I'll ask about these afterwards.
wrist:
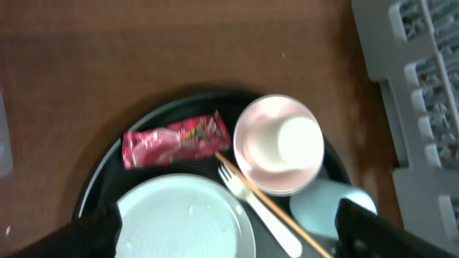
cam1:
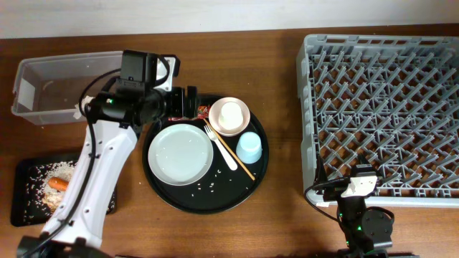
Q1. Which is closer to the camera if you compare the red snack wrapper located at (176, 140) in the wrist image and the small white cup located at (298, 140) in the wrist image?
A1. the small white cup

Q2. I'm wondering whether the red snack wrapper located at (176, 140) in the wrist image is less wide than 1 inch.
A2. no

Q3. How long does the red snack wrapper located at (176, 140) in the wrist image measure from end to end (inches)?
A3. about 5 inches

